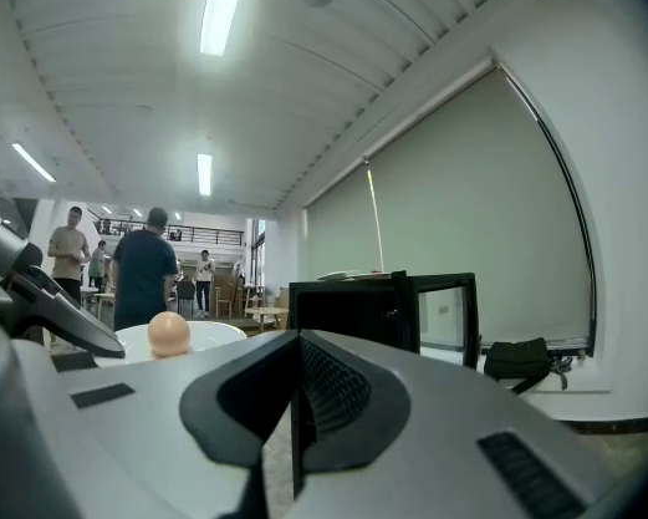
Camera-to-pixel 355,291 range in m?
0.56
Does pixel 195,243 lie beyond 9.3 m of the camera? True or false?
False
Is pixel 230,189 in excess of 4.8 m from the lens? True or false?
False
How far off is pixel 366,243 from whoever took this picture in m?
2.22
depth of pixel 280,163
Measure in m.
2.59
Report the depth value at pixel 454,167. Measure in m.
1.32
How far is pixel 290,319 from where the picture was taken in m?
0.62
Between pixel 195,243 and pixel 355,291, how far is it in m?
4.78
